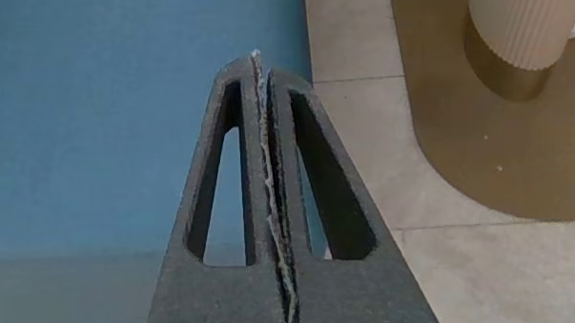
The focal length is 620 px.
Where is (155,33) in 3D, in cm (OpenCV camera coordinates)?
(-16.8, -16.2, 76.5)

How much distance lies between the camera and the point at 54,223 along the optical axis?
25.11 inches

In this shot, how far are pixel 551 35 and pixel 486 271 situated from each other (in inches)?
15.69

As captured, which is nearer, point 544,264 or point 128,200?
point 128,200

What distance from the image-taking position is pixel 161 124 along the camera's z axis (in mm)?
689

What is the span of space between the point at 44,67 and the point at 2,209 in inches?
7.91

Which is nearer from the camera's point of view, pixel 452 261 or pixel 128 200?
pixel 128 200

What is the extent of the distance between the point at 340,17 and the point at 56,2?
2.210 ft

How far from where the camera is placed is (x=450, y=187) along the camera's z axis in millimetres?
1097

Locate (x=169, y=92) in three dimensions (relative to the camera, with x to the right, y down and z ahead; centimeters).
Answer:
(-13.9, -8.0, 71.1)

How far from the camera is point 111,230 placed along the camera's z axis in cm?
62.9

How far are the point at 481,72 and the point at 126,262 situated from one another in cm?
82.2

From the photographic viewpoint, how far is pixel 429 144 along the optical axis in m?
1.15

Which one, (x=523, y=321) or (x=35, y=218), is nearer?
(x=35, y=218)

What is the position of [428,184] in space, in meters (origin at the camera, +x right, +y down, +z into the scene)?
(0.233, 0.036, 1.104)

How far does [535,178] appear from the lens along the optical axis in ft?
3.60

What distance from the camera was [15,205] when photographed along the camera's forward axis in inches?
25.60

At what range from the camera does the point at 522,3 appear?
3.359ft

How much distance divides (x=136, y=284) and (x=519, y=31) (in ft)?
2.48

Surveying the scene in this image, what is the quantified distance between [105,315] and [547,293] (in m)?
0.64

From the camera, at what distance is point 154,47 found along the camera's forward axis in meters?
0.75
